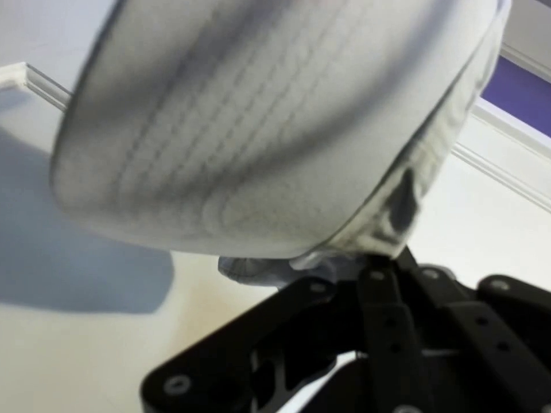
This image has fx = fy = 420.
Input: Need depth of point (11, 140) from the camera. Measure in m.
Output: It's roughly 0.382m from the lens.
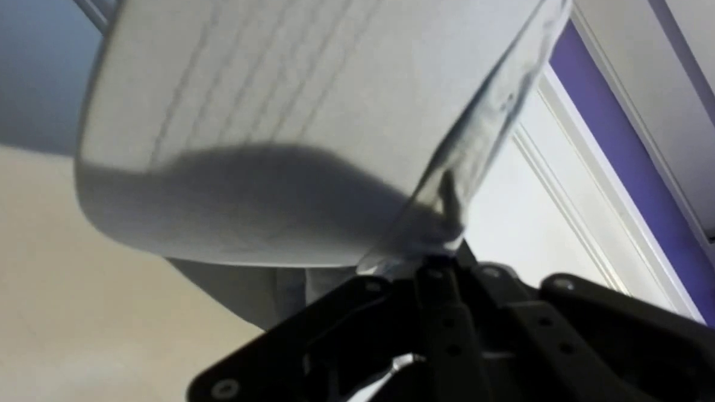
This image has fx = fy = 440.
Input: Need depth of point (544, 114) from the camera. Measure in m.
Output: It's roughly 0.598m from the lens.
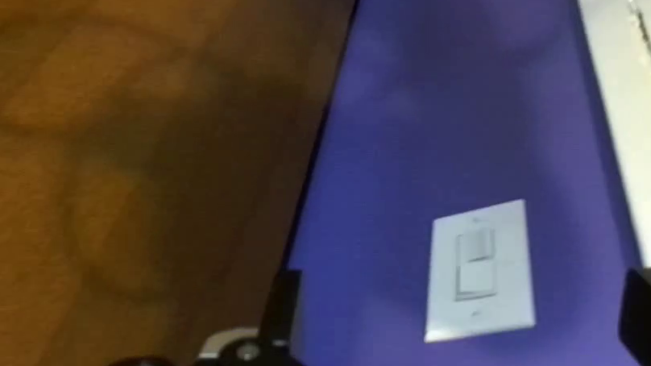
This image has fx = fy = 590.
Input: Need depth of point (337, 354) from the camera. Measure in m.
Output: It's roughly 0.467m from the lens.
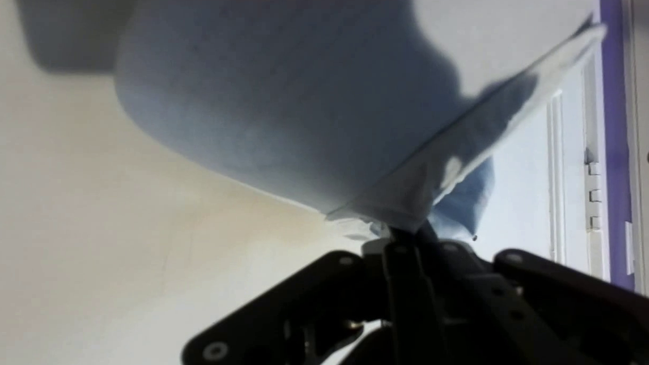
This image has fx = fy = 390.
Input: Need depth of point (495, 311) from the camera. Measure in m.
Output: It's roughly 0.089m from the lens.
